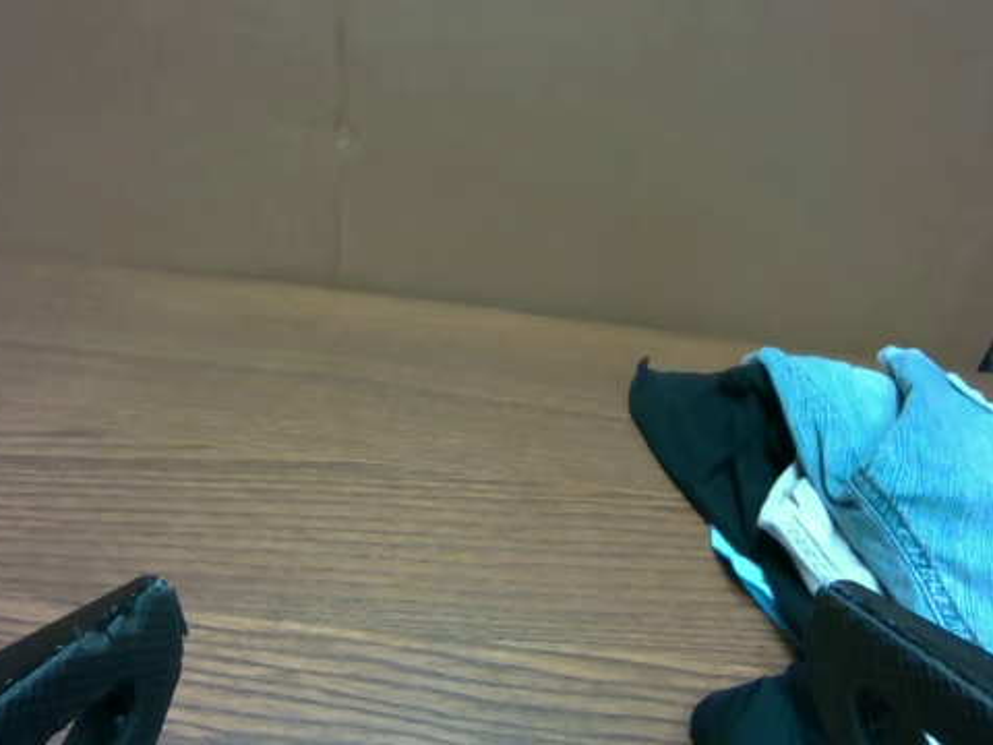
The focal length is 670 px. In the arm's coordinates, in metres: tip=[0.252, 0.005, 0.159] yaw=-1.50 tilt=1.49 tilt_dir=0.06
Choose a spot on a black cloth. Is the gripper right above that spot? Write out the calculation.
Black cloth: at (764, 710)
Spot straight below the gripper: below the image
Gap right in the image ≈ 0.128 m
Gap up in the image ≈ 0.099 m
Image right, in the arm's axes = (cos(yaw), sin(yaw)) = (cos(-1.50), sin(-1.50)) = (0.071, -0.997)
Image up, in the arm's axes = (-sin(yaw), cos(yaw)) = (0.997, 0.071)
Move = gap right × image right + gap up × image up = 0.128 × (0.071, -0.997) + 0.099 × (0.997, 0.071) = (0.108, -0.121) m
Goal = tip + move = (0.252, 0.005) + (0.108, -0.121) = (0.360, -0.116) m
Length of the move = √(0.108² + (-0.121)²) = 0.162 m
Lined up (within 0.02 m)? 0.162 ≥ 0.02, so no
